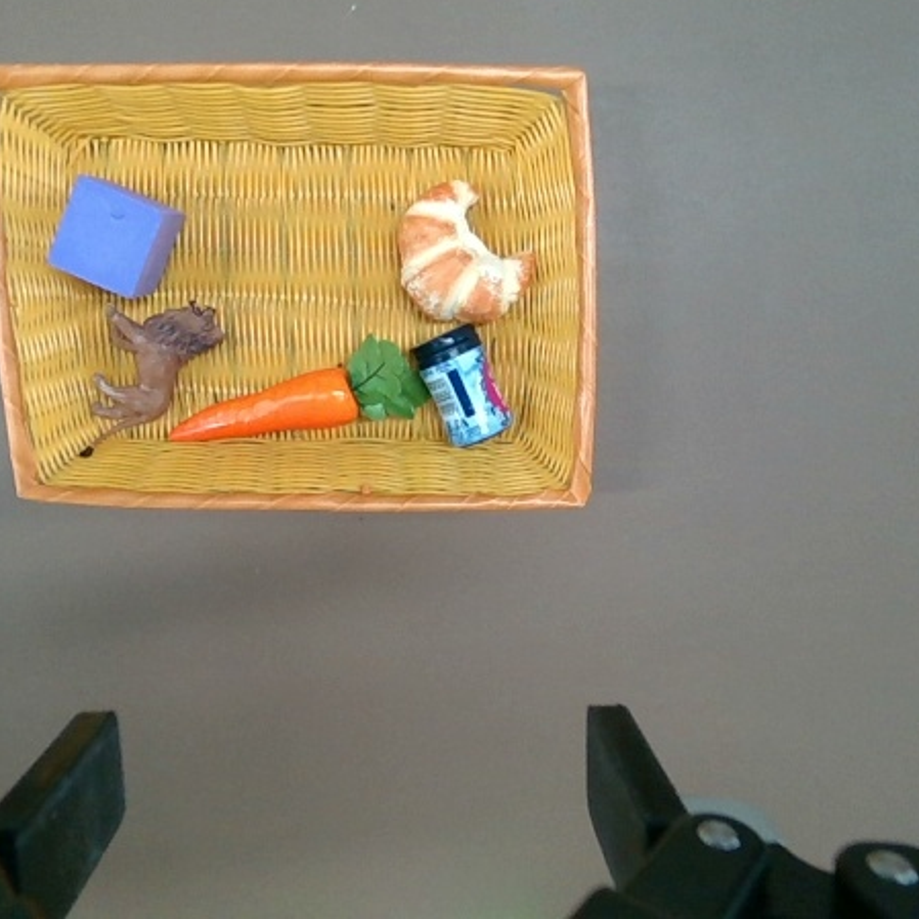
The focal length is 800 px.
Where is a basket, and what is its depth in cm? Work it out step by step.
Position in the image: (293, 166)
Endpoints: (282, 66), (282, 508)
Apparent span = 508 - 66 = 442 px
True span ≈ 28.1 cm
Distance = focal length × true span / apparent span = 800 × 28.1 / 442 = 50.9 cm
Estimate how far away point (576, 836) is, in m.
0.632
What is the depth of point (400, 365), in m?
0.535
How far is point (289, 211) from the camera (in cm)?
56.4
